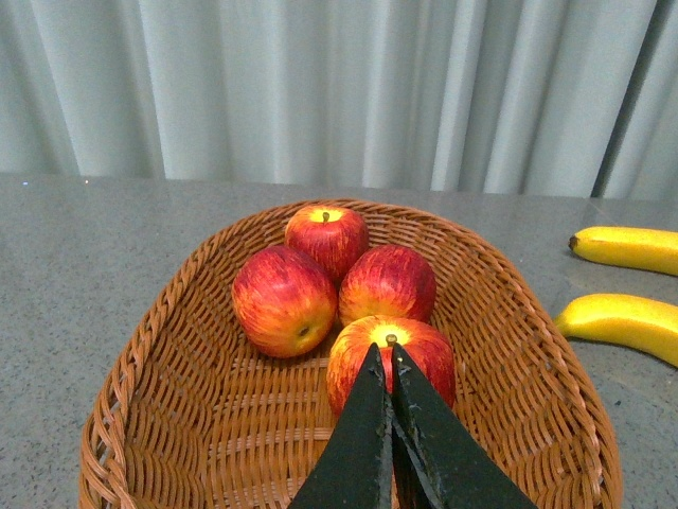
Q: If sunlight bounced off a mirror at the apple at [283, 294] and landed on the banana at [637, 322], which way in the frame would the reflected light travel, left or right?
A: right
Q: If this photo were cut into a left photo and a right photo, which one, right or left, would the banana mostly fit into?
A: right
